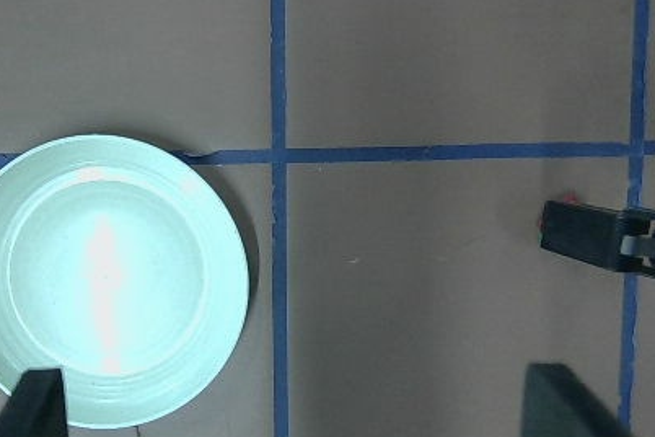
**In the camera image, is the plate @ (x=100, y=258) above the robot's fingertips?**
Yes.

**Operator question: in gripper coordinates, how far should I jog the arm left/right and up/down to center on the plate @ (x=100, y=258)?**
It's 4.5 inches left and 3.0 inches down in the gripper's frame.

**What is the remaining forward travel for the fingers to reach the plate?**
Roughly 13.9 inches ahead of the tips.

